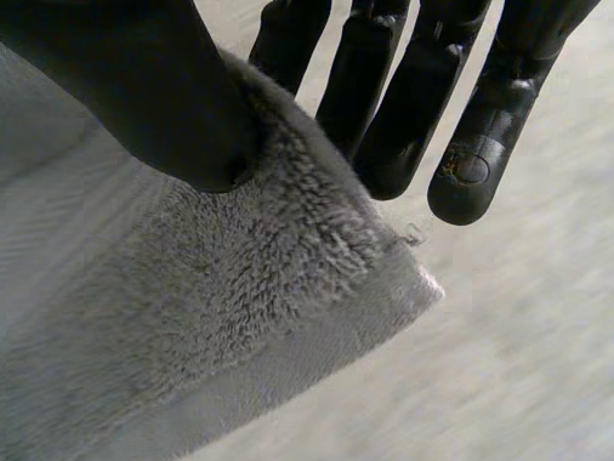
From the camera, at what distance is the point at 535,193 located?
573mm

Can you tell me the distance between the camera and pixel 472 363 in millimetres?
539

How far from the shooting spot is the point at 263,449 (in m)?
0.511

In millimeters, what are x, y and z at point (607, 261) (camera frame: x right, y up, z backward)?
(359, -37, -566)

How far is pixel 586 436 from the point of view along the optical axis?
21.12 inches

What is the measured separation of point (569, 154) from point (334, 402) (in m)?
0.410

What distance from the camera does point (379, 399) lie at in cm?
52.7

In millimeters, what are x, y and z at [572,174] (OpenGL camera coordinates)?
(326, 70, -579)

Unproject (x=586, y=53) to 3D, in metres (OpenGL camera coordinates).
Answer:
(0.362, 0.229, -0.600)

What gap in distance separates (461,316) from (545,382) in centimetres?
12.0

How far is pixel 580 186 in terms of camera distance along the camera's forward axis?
577mm

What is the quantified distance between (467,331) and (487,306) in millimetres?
37

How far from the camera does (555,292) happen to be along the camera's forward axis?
1.825 ft

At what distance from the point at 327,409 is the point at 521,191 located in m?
0.341

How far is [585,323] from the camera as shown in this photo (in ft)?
1.815

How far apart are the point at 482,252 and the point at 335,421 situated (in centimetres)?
25.2

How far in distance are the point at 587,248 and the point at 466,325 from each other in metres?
0.180

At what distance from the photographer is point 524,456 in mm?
529
